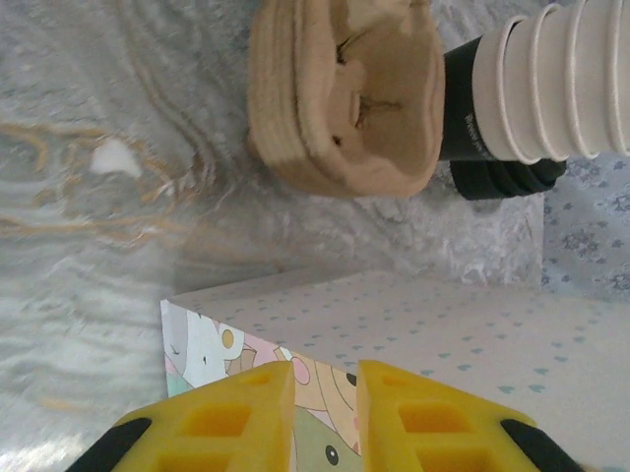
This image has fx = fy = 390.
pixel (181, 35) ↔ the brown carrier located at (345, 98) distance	9.3 cm
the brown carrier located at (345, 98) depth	22.3 cm
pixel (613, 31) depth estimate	17.3 cm
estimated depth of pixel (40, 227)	16.2 cm
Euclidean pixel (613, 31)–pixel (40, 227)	26.7 cm
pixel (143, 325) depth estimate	19.2 cm
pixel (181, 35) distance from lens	20.1 cm
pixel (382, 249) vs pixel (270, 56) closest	pixel (270, 56)
